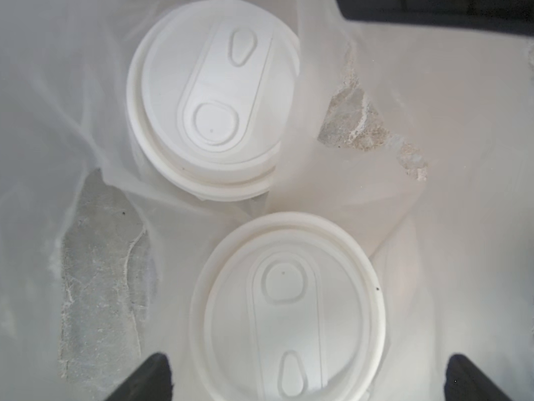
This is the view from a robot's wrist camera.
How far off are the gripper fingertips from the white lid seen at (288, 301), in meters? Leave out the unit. 0.046
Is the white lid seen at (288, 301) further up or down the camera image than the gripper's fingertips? up
